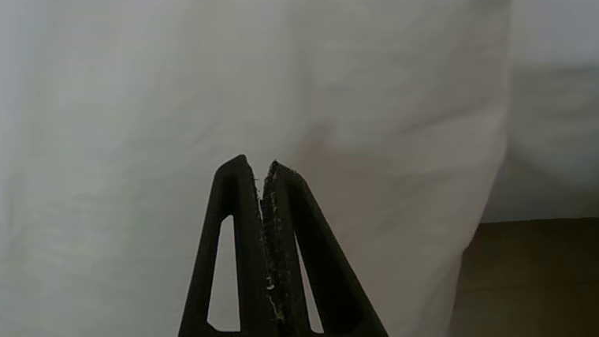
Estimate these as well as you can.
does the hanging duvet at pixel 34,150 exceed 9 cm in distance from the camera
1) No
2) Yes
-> 2)
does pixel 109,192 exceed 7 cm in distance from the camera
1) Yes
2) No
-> 1)
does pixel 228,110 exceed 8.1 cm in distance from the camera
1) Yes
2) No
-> 1)
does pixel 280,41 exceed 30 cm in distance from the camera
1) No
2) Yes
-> 1)
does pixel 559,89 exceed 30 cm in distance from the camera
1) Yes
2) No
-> 2)
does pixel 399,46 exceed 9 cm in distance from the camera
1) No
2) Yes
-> 2)
